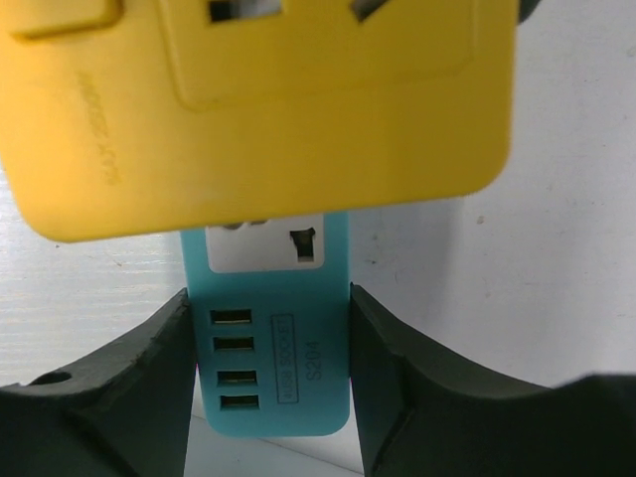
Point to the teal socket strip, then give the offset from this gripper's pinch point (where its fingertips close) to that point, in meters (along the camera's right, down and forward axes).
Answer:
(268,338), offset (0.001, 0.010, -0.023)

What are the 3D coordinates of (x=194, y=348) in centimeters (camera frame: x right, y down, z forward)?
(-3.6, 3.2, 12.3)

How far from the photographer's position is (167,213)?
0.198 feet

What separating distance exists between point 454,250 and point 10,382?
186 mm

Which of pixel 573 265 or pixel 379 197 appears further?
pixel 573 265

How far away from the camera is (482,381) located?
2.70 inches

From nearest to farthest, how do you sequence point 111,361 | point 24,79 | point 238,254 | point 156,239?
point 24,79
point 111,361
point 238,254
point 156,239

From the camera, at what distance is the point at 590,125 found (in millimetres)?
146

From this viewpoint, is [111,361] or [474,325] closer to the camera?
[111,361]

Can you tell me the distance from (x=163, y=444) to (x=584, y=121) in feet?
0.508

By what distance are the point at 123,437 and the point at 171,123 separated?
4.9cm

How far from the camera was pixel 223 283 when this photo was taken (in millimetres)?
120

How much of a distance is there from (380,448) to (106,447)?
5.5 cm

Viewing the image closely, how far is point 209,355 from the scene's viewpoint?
0.417ft

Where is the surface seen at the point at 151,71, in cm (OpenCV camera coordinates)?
(-2.1, -2.2, 5.3)

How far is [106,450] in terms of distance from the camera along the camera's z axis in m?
0.060

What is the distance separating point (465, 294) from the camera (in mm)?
163

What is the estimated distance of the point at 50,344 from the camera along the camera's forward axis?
0.532 feet
